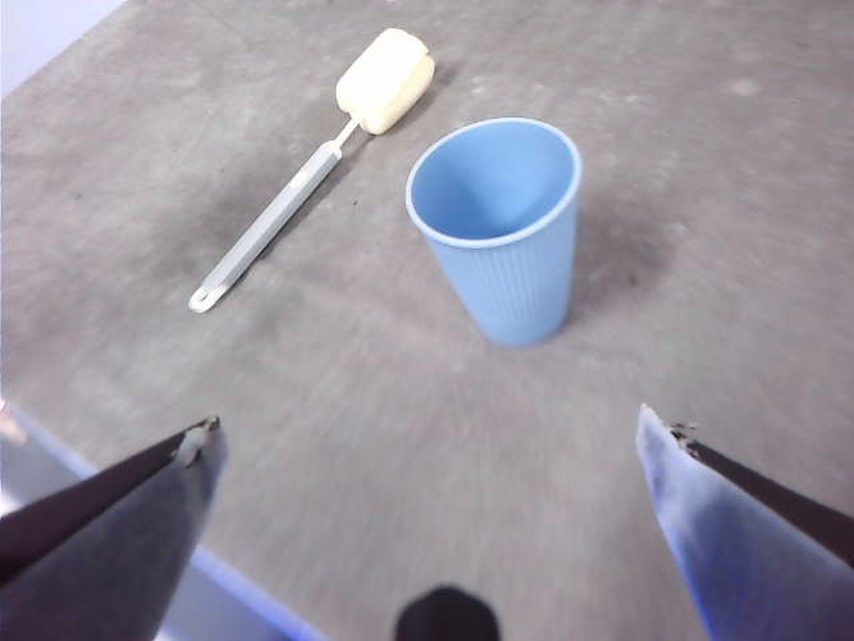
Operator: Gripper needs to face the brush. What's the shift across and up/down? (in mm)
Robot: Left 96 millimeters / up 17 millimeters.
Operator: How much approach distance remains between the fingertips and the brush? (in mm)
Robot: About 366 millimeters.
